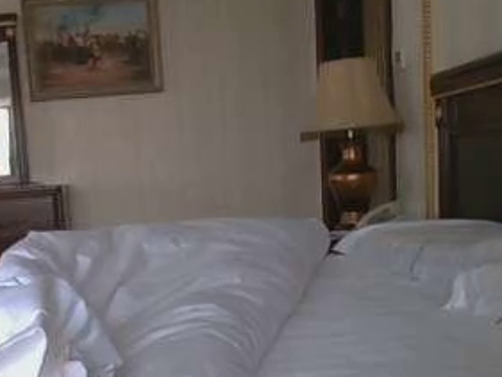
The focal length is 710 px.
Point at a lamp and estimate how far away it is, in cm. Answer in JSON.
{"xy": [352, 104], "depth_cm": 291.8}
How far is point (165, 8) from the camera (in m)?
4.204
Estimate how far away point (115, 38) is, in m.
4.206
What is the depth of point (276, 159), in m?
4.339
